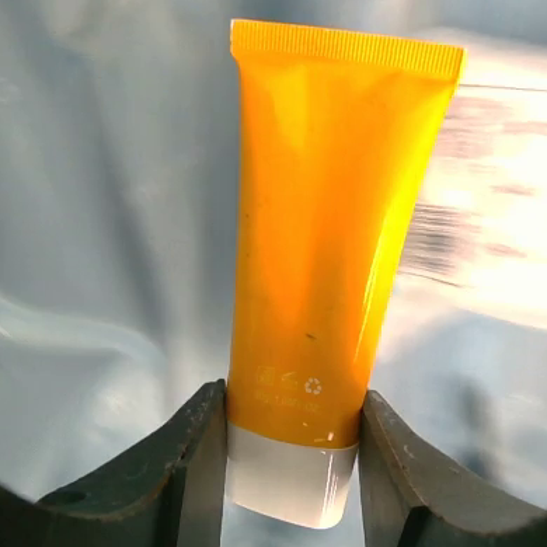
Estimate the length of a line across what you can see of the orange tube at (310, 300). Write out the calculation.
Real size ≈ 11.3 cm
Endpoints: (279, 519), (349, 33)
Size in pixels = sqrt((349 - 279)^2 + (519 - 33)^2) = 491 px
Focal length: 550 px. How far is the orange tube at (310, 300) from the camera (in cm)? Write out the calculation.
Depth = focal length * real size / size in pixels = 550 * 11.3 / 491 = 12.7 cm
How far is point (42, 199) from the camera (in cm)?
16.0
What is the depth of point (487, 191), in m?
0.14
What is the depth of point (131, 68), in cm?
15.2
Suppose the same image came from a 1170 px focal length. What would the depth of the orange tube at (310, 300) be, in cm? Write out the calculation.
Depth = focal length * real size / size in pixels = 1170 * 11.3 / 491 = 26.9 cm
